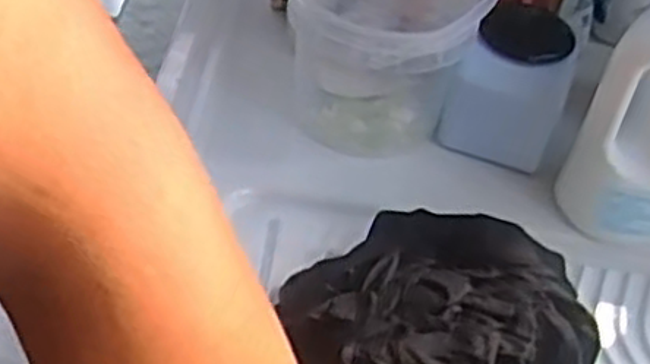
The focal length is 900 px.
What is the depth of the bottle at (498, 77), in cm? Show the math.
Edges: (539, 6), (486, 162)
Actual size ≈ 13.6 cm
Size in the image = √((539 - 486)² + (162 - 6)²) = 165 px
Depth = focal length × actual size / size in the image = 900 × 13.6 / 165 = 74.2 cm
